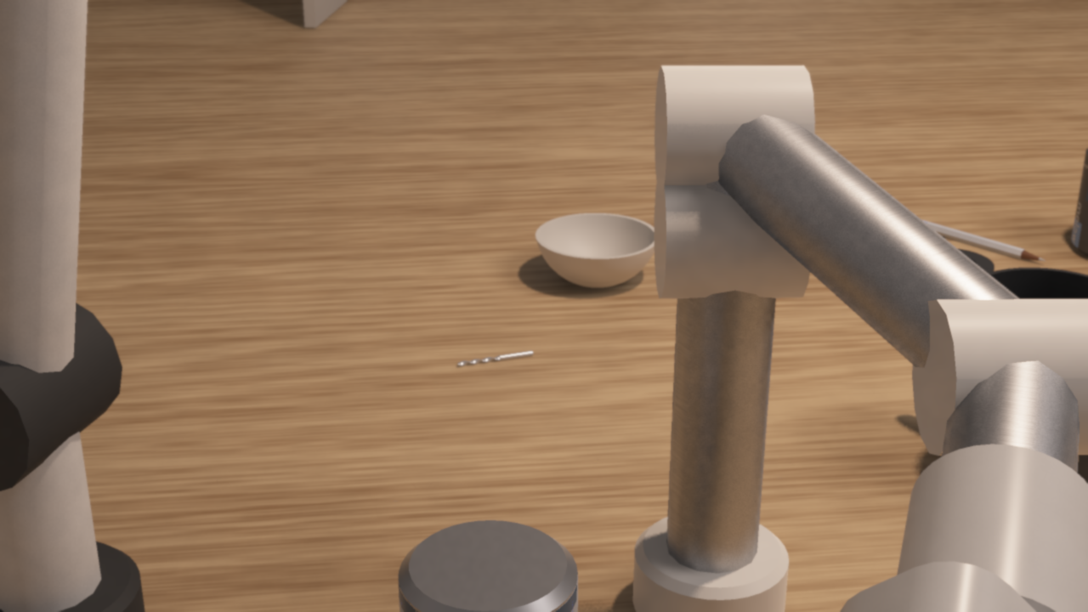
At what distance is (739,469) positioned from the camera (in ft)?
2.167

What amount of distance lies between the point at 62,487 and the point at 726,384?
11.50 inches

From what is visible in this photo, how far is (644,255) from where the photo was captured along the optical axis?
3.437 ft

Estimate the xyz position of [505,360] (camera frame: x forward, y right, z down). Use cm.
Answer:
(96.0, -2.5, 3.6)

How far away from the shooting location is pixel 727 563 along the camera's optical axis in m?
0.681

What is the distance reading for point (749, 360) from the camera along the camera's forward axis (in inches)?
25.13

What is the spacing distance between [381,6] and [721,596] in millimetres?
1355

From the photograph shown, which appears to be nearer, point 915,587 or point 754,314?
point 915,587

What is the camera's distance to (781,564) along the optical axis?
2.265ft

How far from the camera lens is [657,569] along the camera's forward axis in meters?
0.685

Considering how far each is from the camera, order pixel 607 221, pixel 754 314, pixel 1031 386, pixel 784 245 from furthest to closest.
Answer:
pixel 607 221 → pixel 754 314 → pixel 784 245 → pixel 1031 386

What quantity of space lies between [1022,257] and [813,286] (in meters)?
0.175

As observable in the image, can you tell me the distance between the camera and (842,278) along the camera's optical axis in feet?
1.833

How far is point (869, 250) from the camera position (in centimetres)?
55.0

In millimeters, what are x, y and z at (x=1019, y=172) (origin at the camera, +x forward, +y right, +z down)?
(1304, 423, -119)

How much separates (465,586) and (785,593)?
231 millimetres

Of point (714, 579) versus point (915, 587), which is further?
point (714, 579)

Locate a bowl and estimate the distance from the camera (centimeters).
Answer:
[596,243], 111.2 centimeters
